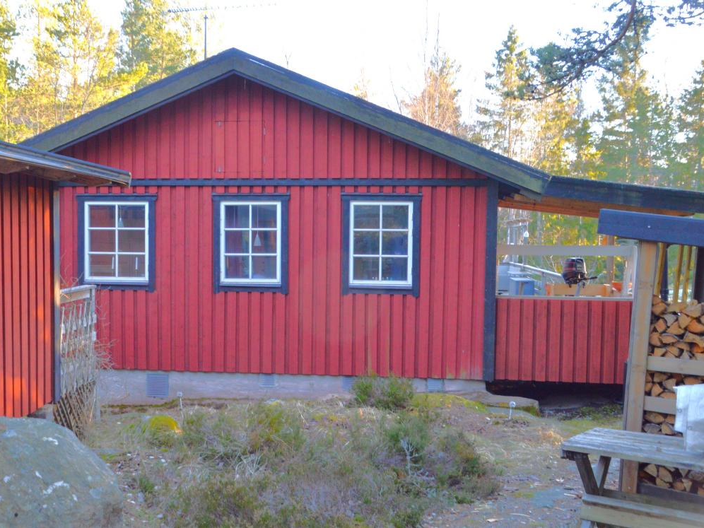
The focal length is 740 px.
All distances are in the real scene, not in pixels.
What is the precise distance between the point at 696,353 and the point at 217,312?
6735 millimetres

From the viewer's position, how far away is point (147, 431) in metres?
6.77

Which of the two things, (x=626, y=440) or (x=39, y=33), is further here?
(x=39, y=33)

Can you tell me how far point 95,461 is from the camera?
188 inches

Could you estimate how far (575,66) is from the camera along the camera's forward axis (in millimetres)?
13226

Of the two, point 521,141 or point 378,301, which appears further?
point 521,141

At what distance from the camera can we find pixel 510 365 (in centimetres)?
991

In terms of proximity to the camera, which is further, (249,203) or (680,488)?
(249,203)

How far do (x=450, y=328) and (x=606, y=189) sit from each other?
2.66 metres

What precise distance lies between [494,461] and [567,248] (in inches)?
184

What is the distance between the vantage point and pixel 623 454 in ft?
14.5

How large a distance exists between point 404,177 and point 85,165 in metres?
4.43

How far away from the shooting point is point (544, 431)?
312 inches

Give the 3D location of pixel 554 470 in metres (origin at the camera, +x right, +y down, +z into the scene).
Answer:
(1.83, 1.87, 6.66)

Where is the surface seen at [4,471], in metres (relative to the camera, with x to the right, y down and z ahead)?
(-2.00, 1.20, 4.24)

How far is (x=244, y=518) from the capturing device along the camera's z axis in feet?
15.6

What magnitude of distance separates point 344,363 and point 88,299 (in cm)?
353

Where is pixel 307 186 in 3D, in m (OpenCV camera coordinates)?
(-0.60, -1.06, 10.04)

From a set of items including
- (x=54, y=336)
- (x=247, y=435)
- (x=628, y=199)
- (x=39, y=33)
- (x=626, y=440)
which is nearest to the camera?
(x=626, y=440)

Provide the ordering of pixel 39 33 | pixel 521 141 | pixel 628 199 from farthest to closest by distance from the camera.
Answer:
1. pixel 521 141
2. pixel 39 33
3. pixel 628 199

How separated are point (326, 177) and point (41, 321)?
4.26 m

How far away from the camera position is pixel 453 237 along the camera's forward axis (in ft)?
32.2

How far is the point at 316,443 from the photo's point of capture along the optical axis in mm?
6137
